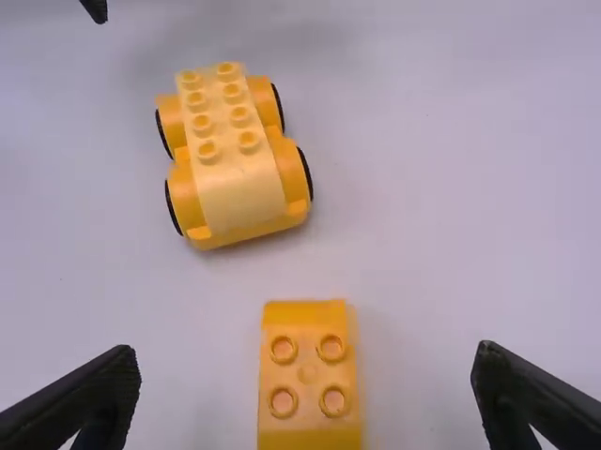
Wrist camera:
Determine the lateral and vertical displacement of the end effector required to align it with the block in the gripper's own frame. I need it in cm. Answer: 0.2 cm right, 1.9 cm down
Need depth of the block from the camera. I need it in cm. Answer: roughly 11.5 cm
